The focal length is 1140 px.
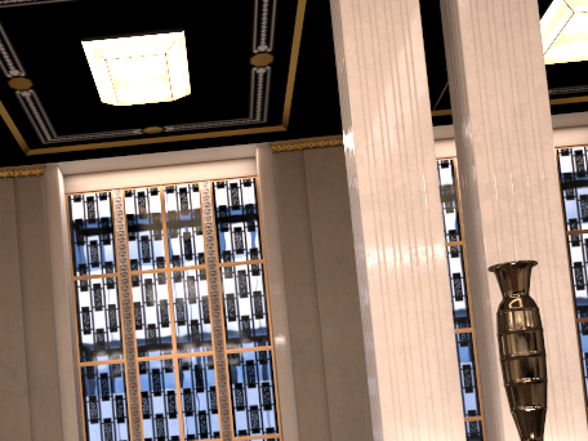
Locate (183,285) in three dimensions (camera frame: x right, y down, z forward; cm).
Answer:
(-169, 99, 1739)

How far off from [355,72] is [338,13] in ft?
2.16

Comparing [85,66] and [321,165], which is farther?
[321,165]

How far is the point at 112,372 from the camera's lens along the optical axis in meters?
17.0

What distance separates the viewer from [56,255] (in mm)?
16811

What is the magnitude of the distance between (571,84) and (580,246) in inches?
101

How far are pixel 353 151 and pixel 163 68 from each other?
421cm

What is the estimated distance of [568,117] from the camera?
17.8 meters

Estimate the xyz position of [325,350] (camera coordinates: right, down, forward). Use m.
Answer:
(0.46, 1.89, 16.61)

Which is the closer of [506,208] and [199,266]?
[506,208]

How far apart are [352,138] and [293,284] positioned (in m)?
6.69

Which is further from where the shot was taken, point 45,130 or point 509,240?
point 45,130

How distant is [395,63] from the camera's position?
10510mm

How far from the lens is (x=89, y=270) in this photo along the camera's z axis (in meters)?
17.4

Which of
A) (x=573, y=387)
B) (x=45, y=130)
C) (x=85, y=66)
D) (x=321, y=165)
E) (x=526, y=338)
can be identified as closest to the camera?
(x=526, y=338)

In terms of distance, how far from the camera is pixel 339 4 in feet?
34.9

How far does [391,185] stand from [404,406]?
1952 mm

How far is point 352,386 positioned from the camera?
16.5 m

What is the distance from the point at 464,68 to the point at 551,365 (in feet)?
8.93

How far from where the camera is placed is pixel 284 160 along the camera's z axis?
1727cm

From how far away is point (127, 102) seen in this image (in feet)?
48.5

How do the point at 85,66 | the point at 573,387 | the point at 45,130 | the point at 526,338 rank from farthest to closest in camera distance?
the point at 45,130
the point at 85,66
the point at 573,387
the point at 526,338

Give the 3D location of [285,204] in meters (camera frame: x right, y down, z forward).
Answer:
(-0.13, -0.22, 17.12)
